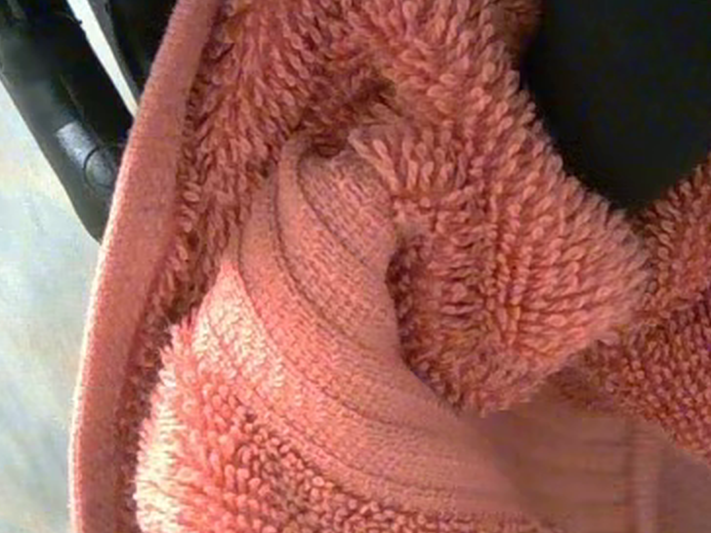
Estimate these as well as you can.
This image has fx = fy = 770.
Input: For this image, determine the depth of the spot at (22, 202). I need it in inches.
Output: Somewhere near 19.4 inches.
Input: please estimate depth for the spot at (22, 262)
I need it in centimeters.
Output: Depth: 48.8 centimeters.
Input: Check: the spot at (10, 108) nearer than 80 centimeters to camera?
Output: Yes.
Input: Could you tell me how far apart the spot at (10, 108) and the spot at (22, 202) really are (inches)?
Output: That's roughly 2.6 inches.
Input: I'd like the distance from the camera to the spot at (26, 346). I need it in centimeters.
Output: I'd say 48.2 centimeters.
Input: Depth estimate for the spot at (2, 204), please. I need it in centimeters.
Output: I'd say 49.3 centimeters.
